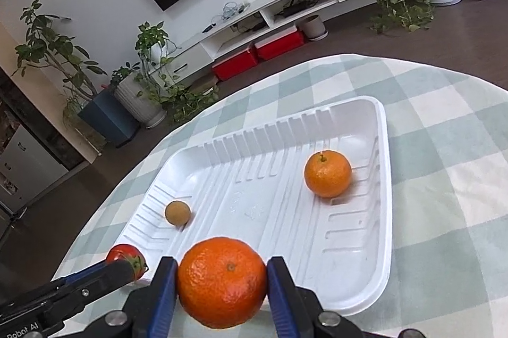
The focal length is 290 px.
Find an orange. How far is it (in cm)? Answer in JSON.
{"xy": [223, 282], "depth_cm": 10.4}
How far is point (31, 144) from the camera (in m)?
3.071
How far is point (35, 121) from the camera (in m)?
2.796
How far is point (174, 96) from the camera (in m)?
2.150
